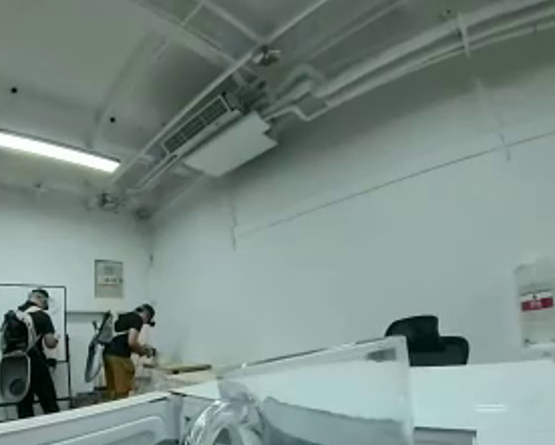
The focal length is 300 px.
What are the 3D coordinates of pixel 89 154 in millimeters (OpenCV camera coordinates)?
(-1741, -743, 2617)

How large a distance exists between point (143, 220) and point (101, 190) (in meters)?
0.990

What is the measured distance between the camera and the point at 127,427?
0.253 metres

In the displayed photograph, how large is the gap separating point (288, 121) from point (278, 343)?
2.228m

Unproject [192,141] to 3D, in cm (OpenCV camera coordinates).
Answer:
(-81.0, -81.8, 299.0)

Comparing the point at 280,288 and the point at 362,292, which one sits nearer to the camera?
the point at 362,292

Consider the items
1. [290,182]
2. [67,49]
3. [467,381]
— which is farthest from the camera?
[290,182]

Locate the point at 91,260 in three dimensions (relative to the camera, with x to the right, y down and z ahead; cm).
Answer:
(-251.2, 43.0, 363.7)

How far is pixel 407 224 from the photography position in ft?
7.994

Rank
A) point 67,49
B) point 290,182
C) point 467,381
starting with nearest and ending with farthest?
point 467,381 → point 67,49 → point 290,182

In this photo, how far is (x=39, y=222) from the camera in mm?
3186

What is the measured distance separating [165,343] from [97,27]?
3762 mm

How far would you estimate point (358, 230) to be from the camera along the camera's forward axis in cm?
266.2

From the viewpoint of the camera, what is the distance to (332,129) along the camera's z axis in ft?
10.026

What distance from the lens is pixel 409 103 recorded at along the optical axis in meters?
2.665

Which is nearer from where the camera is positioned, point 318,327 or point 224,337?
point 318,327

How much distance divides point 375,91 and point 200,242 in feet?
8.406

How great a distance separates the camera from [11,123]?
231.0cm

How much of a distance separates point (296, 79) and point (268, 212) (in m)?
1.305

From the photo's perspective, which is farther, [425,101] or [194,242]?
[194,242]

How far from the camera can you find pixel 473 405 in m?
0.211

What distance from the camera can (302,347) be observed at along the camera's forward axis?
266.4cm

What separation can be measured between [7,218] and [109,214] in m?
1.488
